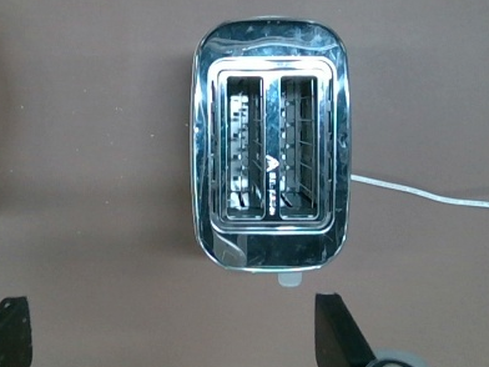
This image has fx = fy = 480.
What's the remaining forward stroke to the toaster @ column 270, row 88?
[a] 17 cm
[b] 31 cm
b
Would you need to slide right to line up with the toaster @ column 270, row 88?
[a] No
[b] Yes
b
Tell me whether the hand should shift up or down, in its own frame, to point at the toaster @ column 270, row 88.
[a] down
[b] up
b
